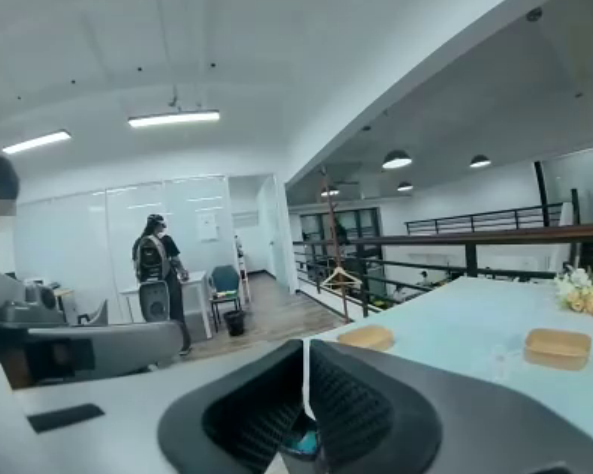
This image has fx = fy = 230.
what is distance of point 340,102 to the camera
Reply in plain English. The distance between the camera and point 340,102 comes out to 2.03 meters.
How far is point 340,102 located from point 233,347? Reply in plain English. In the real scene, point 340,102 and point 233,347 are separated by 2.78 meters, point to point.
Tell me how far into the scene point 285,261 sits, measured from the camera. Reply in plain English. The picture puts point 285,261 at a depth of 4.15 meters.
How far away from the viewer does point 111,225 sit? Reply in plain English. From the lens, point 111,225 is about 3.35 meters away.
